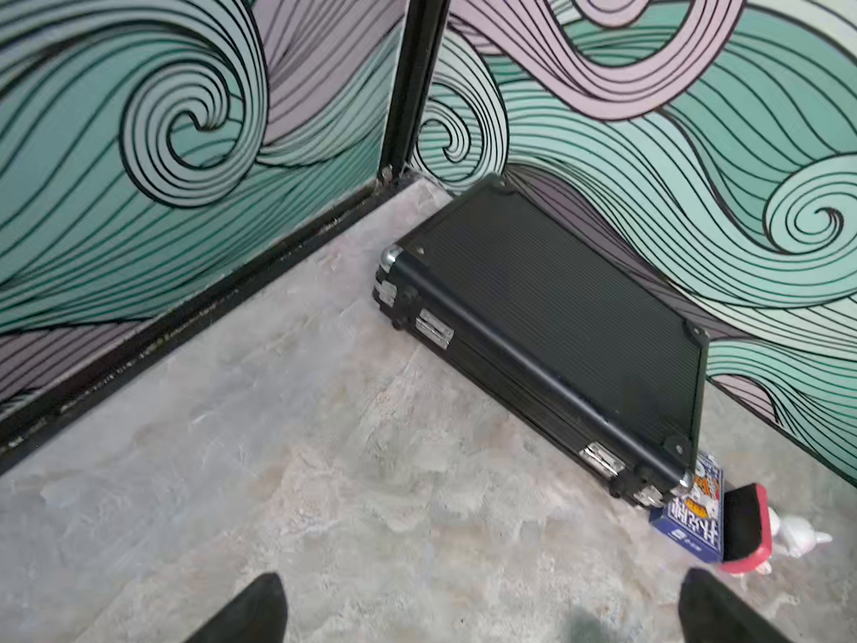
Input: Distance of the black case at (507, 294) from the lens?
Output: 13.1 inches.
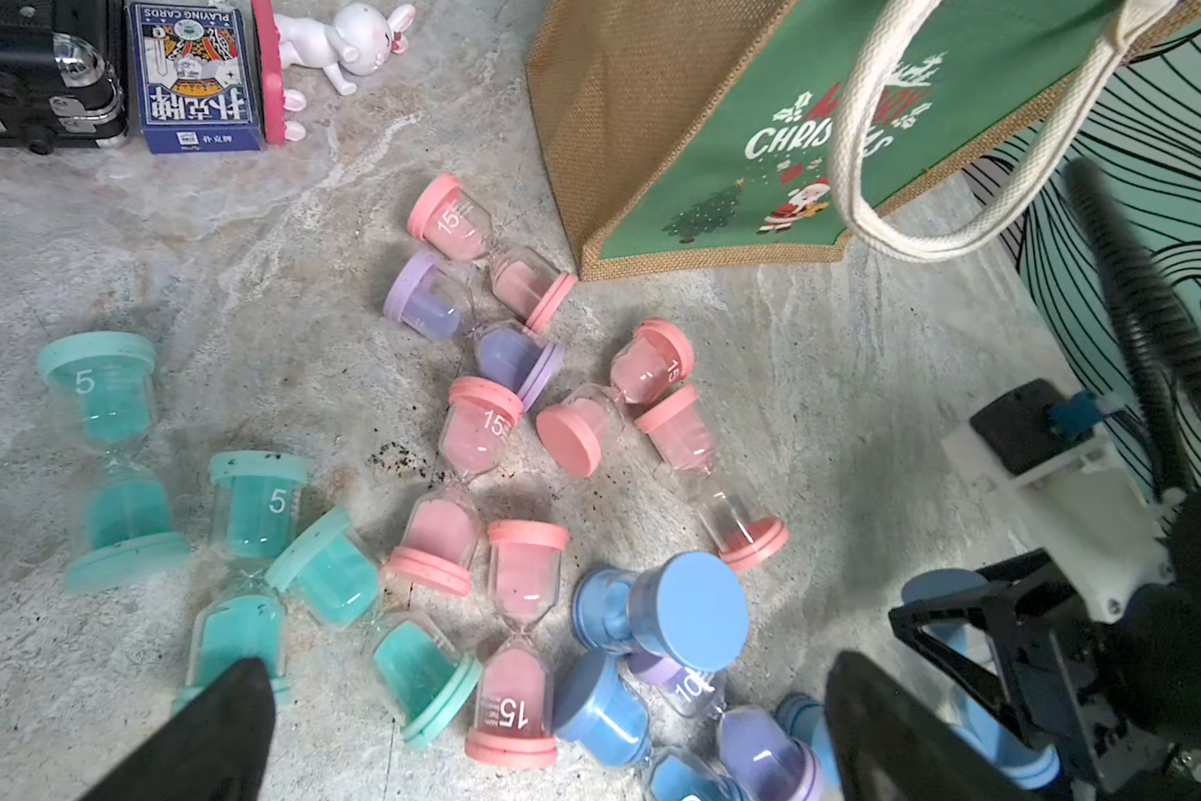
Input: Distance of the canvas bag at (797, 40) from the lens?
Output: 9.1 inches.
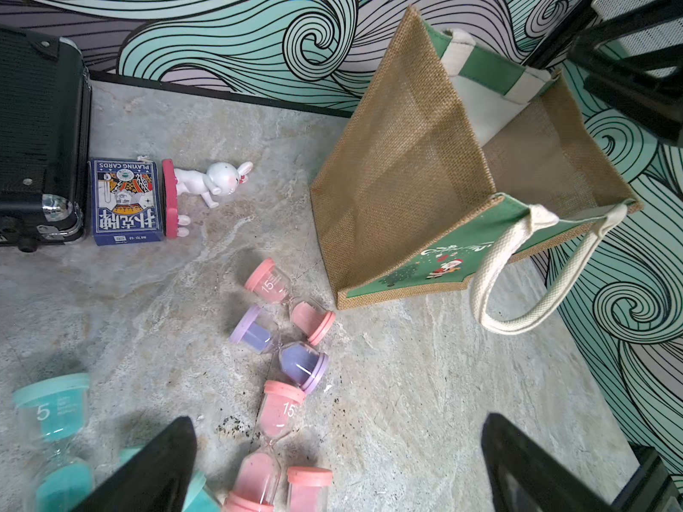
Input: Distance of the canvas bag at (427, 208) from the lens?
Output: 9.6 inches.
